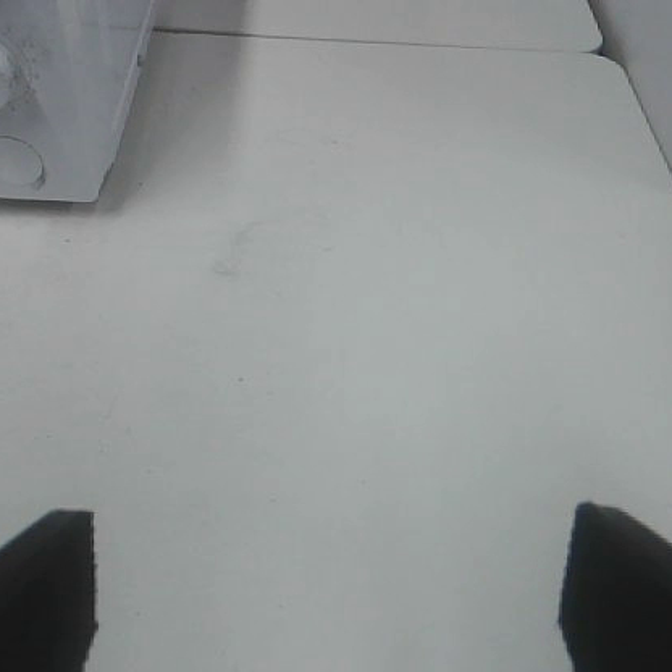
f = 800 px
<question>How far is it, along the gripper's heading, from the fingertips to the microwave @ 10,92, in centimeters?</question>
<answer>36.0 centimeters</answer>
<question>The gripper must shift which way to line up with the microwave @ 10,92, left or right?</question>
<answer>left</answer>
